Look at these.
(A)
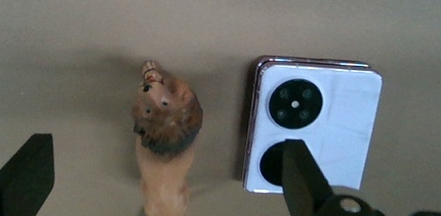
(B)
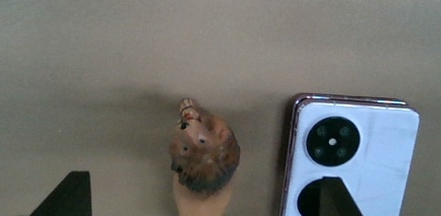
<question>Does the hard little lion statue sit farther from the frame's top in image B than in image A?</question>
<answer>Yes</answer>
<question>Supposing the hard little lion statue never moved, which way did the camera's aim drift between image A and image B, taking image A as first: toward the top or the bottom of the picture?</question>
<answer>The top</answer>
